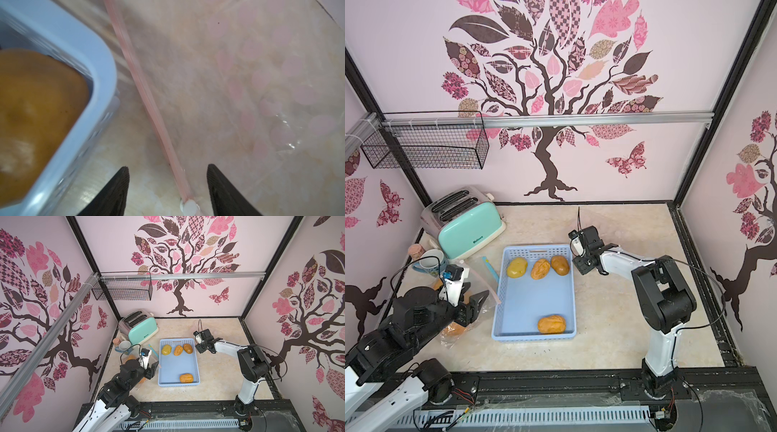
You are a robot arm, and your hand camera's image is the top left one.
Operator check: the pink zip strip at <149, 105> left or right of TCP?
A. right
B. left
B

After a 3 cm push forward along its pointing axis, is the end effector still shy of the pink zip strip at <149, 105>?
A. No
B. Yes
B

